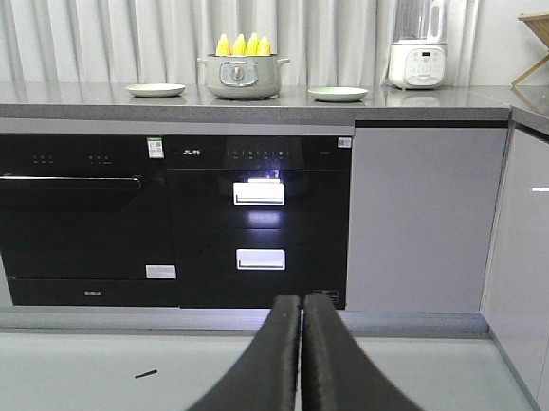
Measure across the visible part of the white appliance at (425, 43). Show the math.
Actual size ≈ 20.3 cm
Edge pixels: (391, 43), (446, 44)
Size in pixels = √((446 − 391)² + (44 − 43)²) = 55 px
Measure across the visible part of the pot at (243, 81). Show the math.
Actual size ≈ 12.5 cm
Edge pixels: (243, 56), (243, 97)
Size in pixels = 97 − 56 = 41 px
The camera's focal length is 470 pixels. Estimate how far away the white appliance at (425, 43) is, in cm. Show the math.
Depth = focal length × actual size / size in pixels = 470 × 20.3 / 55 = 173.5 cm
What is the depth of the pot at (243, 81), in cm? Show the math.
Depth = focal length × actual size / size in pixels = 470 × 12.5 / 41 = 143.3 cm
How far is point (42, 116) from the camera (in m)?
1.445
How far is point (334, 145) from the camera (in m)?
1.458
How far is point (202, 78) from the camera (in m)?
2.031
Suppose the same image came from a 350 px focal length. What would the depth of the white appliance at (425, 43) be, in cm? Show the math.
Depth = focal length × actual size / size in pixels = 350 × 20.3 / 55 = 129.2 cm
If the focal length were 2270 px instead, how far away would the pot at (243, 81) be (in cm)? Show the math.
Depth = focal length × actual size / size in pixels = 2270 × 12.5 / 41 = 692.1 cm
